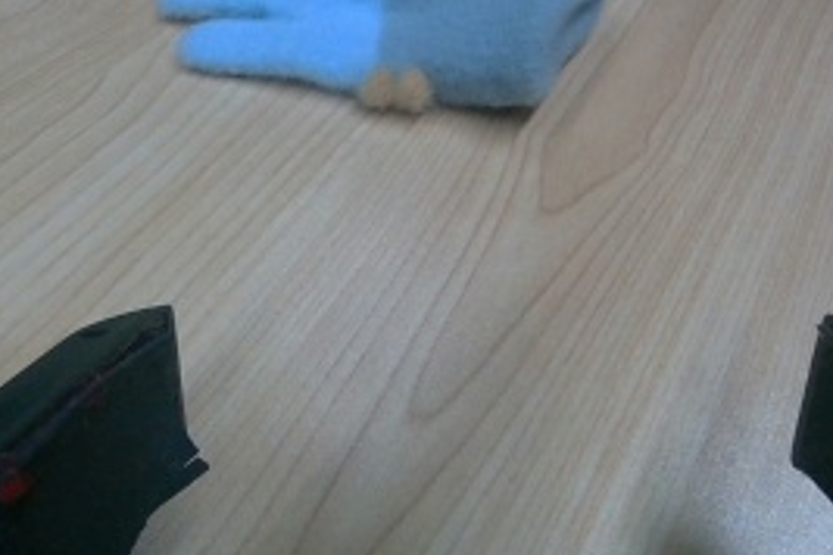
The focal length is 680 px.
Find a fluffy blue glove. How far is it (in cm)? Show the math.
Pixel: (416, 26)
Endpoints: (191, 28), (591, 28)
Span in the image = 591 − 191 = 400 px
True span ≈ 11.1 cm
Depth = focal length × true span ÷ span in the image = 680 × 11.1 ÷ 400 = 18.9 cm
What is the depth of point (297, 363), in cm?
13.1
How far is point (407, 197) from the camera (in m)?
0.156
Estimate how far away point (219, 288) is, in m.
0.143
